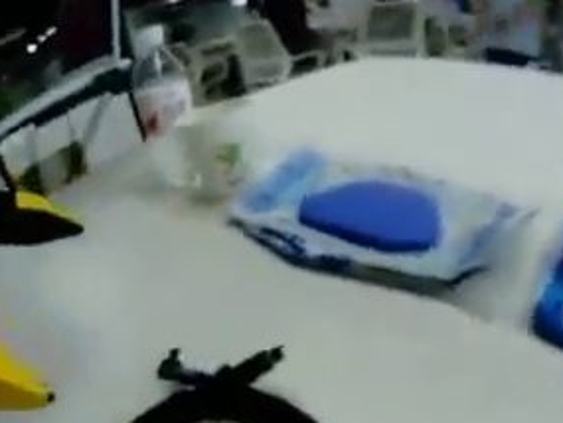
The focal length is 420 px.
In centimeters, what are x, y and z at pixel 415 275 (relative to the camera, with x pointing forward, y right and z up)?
(22.0, 7.4, -3.4)

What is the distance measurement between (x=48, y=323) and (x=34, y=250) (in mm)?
177

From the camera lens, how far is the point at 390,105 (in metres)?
0.598

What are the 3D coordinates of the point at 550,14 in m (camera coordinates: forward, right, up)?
(1.991, 1.533, 1.340)

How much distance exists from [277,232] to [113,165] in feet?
1.429

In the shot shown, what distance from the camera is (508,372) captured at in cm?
16.1

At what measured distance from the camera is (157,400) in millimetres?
192

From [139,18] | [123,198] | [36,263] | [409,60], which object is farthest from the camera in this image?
[139,18]

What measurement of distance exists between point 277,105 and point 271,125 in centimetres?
12.7

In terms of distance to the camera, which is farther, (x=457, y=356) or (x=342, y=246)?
(x=342, y=246)

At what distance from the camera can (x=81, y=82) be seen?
23.89 inches

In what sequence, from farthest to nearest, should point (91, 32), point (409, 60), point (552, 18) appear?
1. point (552, 18)
2. point (409, 60)
3. point (91, 32)

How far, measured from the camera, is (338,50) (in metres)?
3.229

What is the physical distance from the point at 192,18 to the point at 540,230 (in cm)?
543.7

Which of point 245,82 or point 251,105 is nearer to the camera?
point 251,105

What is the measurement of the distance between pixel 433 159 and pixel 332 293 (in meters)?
0.217

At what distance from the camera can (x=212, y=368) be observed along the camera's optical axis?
0.204m

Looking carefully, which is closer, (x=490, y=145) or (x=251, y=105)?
(x=490, y=145)

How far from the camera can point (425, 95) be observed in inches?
25.03

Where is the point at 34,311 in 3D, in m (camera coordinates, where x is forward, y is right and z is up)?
(0.302, -0.209, -0.069)

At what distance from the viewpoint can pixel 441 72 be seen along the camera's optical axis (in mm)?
827

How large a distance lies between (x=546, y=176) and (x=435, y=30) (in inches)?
179.87

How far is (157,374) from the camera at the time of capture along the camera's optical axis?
190 mm
